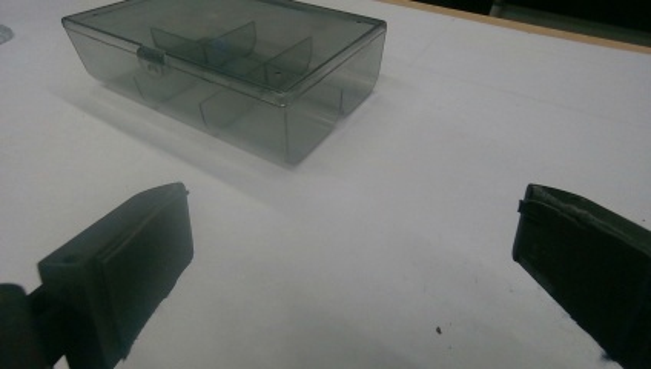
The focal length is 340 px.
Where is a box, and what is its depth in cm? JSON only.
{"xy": [247, 96], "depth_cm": 16.8}
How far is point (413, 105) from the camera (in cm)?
24.6
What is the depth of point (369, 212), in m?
0.170
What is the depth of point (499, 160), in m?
0.203
